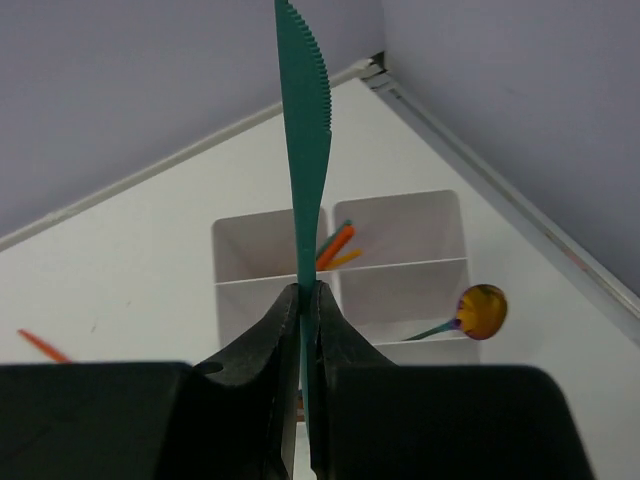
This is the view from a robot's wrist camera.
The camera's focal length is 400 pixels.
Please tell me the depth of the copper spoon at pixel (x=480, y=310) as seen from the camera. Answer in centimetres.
Around 24.8 centimetres

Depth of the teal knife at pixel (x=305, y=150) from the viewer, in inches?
Around 4.5 inches

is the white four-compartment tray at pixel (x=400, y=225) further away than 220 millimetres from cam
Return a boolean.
True

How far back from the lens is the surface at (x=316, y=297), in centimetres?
Around 12.9 centimetres

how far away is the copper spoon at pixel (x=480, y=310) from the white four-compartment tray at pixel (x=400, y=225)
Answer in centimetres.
Around 9.2 centimetres

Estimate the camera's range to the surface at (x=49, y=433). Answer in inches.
Around 1.2 inches

